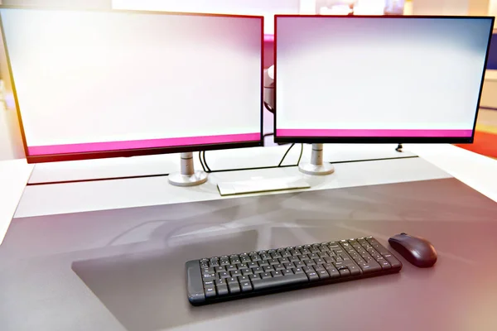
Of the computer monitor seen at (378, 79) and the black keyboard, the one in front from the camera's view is the black keyboard.
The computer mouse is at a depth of 93.8 cm.
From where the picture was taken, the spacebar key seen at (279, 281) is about 86.2 cm away.
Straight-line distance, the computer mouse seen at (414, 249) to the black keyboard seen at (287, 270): 24.3 cm.
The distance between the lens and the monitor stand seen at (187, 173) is 131.0 cm.
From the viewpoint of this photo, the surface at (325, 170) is 136.4 cm away.
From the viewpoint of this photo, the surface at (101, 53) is 109.5 cm away.
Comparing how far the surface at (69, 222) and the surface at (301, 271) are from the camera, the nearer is the surface at (301, 271).
